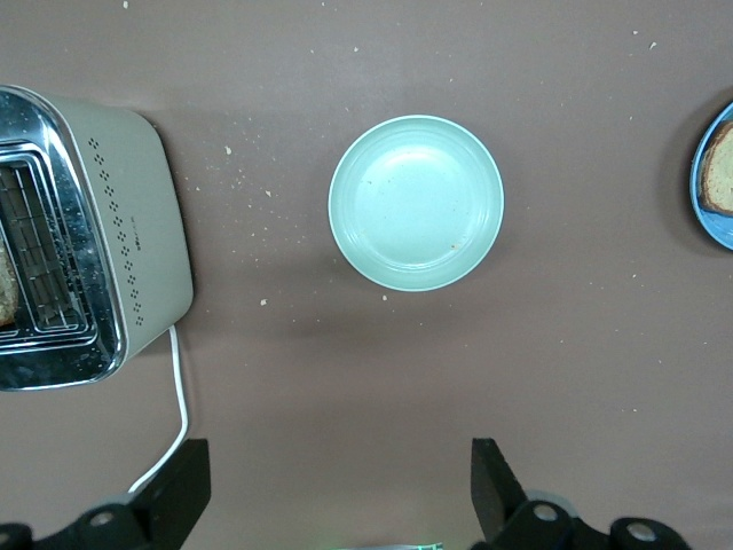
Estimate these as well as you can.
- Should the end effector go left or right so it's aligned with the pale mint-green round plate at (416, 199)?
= right
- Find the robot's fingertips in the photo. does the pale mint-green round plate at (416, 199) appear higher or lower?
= higher
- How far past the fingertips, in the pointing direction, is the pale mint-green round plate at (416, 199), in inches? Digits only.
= 14.5
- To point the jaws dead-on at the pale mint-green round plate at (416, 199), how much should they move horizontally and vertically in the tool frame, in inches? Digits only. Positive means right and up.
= (2.5, 4.9)
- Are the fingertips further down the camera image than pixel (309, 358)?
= yes
